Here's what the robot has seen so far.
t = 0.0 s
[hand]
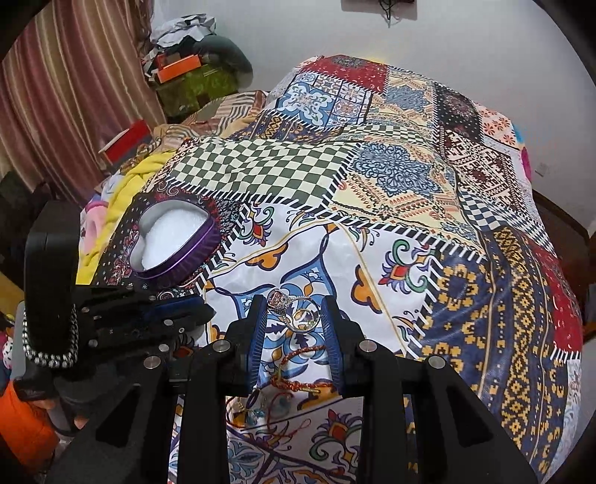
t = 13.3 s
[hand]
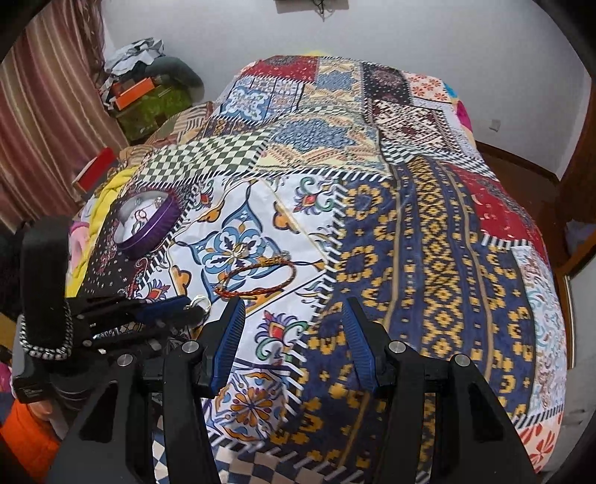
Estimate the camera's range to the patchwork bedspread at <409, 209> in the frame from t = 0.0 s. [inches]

8.4

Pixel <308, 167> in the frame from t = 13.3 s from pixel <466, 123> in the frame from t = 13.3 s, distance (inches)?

23.9

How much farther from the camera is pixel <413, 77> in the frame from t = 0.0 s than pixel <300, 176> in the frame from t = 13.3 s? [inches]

8.6

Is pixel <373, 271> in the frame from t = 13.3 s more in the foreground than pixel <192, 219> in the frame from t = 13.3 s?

yes

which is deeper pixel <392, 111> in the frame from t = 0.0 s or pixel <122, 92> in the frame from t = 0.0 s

pixel <122, 92> in the frame from t = 0.0 s

